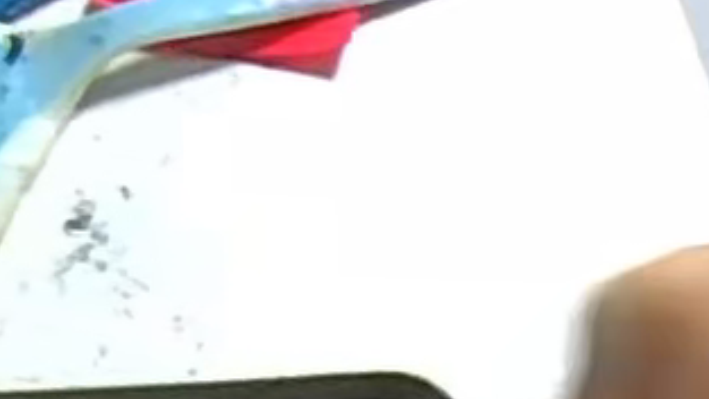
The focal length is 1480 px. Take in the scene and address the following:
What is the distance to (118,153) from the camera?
1.404 feet

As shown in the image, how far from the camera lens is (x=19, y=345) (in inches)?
14.80

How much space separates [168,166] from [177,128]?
1.3cm

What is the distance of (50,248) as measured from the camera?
399 mm

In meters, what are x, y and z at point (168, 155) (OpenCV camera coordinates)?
(-0.054, -0.013, 0.430)

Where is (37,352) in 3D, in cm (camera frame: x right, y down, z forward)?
(-8.1, 3.9, 37.5)

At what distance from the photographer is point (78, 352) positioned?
37.6cm

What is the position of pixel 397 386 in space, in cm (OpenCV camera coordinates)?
(1.1, 4.8, 38.3)

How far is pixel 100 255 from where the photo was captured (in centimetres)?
39.9

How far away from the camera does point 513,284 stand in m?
0.433

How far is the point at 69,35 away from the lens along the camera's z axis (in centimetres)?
42.9

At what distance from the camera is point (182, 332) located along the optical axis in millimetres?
385

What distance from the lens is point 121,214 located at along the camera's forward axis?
0.413m
